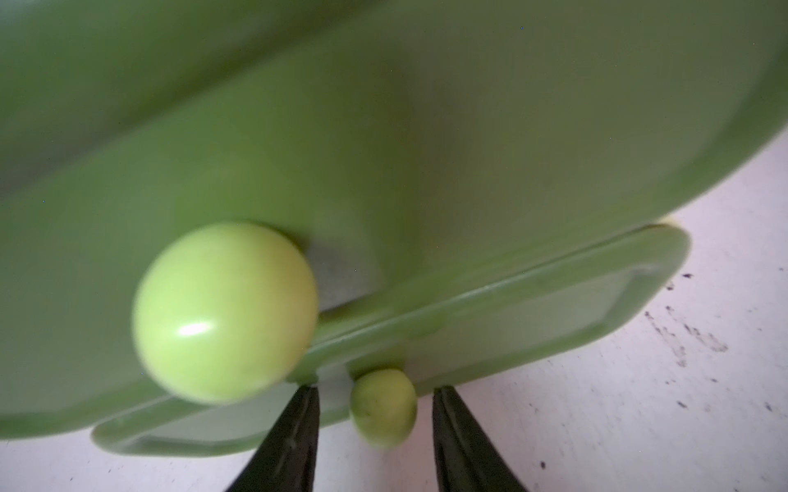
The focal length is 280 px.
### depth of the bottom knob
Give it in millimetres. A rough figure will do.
89 mm

